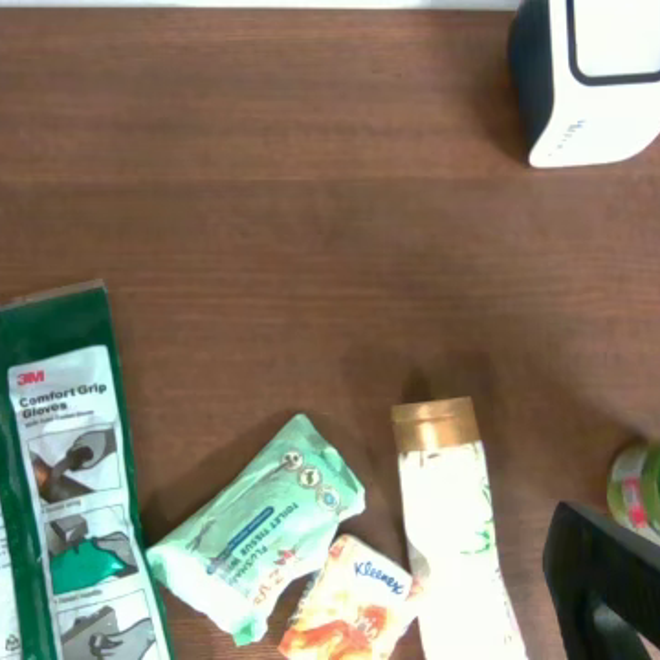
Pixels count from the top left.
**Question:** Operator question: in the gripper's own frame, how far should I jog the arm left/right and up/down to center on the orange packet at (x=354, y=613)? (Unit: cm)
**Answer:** right: 5.4 cm, down: 20.9 cm

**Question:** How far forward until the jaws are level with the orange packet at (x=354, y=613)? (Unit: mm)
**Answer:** 153 mm

